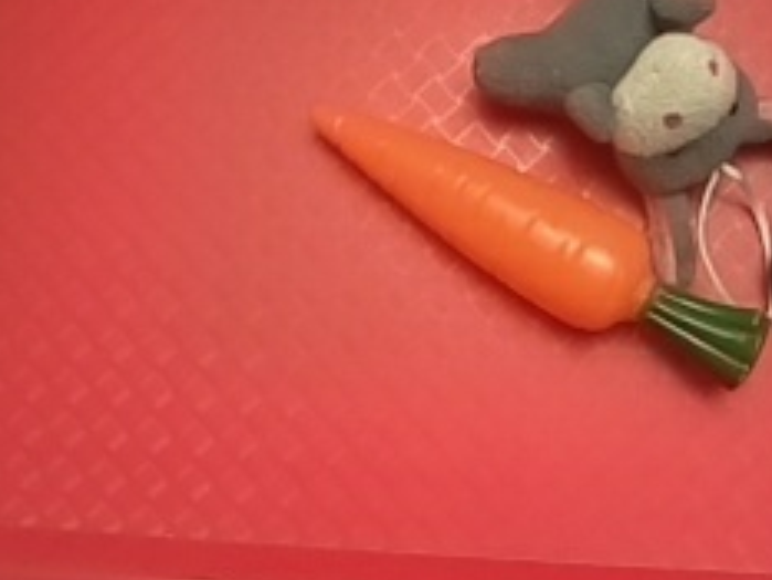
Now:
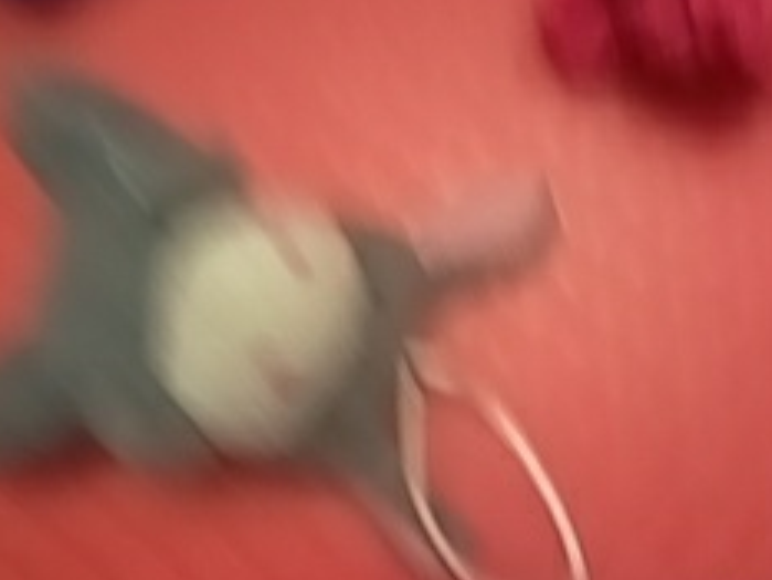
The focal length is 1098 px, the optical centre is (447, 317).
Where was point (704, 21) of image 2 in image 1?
out of view
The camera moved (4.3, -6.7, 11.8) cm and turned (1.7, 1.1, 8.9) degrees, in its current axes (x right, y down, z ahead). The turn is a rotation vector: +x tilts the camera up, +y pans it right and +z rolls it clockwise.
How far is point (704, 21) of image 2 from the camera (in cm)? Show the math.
In image 1: out of view, so can't triangulate
Estimated depth ≈ 14.9 cm
